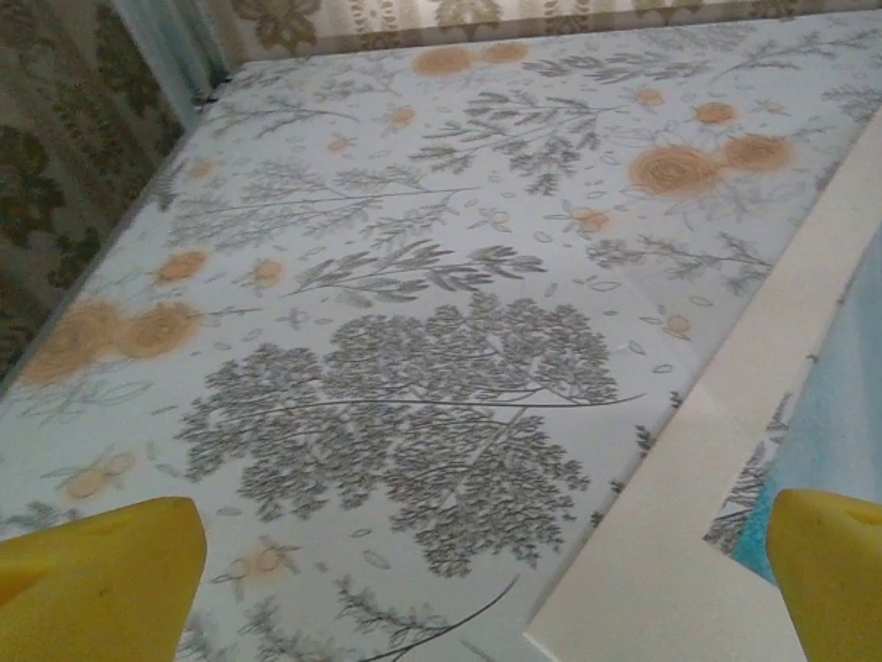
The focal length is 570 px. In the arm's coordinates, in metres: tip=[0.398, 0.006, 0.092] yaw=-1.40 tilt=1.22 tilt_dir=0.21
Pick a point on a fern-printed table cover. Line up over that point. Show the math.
Fern-printed table cover: pixel (403, 314)
Going straight down, the gripper lands at: (514, 641)
Gap right in the picture ≈ -0.038 m
Gap up in the picture ≈ 0.117 m
Picture right, in the arm's axes = (cos(yaw), sin(yaw)) = (cos(-1.40), sin(-1.40)) = (0.170, -0.985)
Picture up, in the arm's axes = (-sin(yaw), cos(yaw)) = (0.985, 0.170)
Move = gap right * picture right + gap up * picture up = -0.038 * (0.170, -0.985) + 0.117 * (0.985, 0.170) = (0.109, 0.057) m
New position = tip + move = (0.398, 0.006) + (0.109, 0.057) = (0.507, 0.063) m
Distance to move = sqrt(0.109^2 + 0.057^2) = 0.123 m
Lined up before moving (within 0.02 m)? 0.123 >= 0.02, so no
